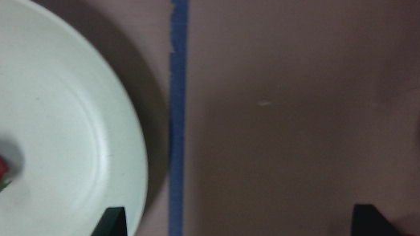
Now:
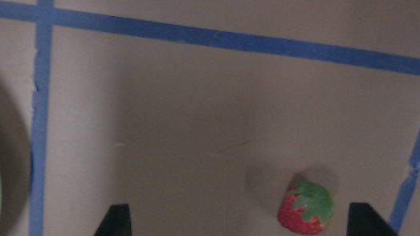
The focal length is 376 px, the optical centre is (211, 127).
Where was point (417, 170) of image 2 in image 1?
out of view
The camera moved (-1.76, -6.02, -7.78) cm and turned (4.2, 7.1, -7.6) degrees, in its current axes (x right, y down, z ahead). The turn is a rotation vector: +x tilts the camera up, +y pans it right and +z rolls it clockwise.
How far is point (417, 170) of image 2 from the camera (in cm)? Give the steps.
In image 1: out of view, so can't triangulate
Estimated depth: about 24.0 cm
